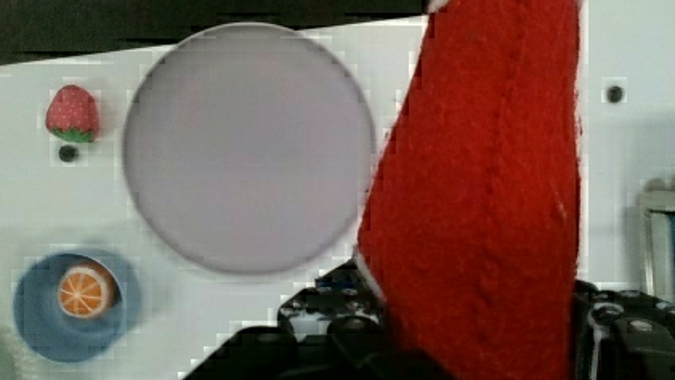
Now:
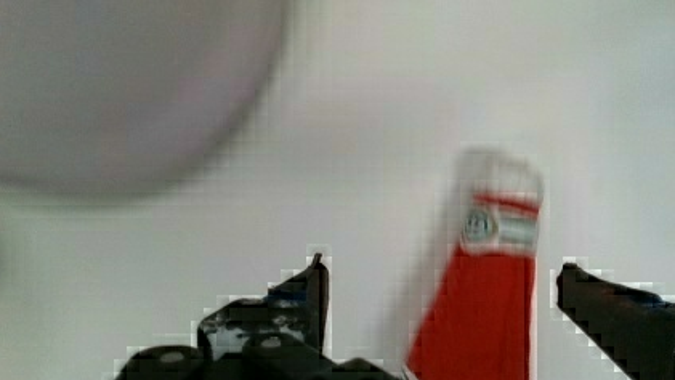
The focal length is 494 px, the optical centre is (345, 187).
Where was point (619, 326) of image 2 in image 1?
on the gripper
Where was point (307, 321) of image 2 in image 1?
on the gripper
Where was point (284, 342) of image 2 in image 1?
on the gripper
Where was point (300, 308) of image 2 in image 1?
on the gripper
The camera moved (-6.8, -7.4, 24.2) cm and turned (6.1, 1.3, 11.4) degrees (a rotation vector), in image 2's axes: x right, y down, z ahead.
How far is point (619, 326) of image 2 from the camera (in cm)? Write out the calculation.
Same point in image 1: it moves with the camera, so can't triangulate
Estimated depth ≈ 13.4 cm
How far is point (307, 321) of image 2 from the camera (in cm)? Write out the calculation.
Same point in image 1: it moves with the camera, so can't triangulate
Estimated depth ≈ 11.3 cm
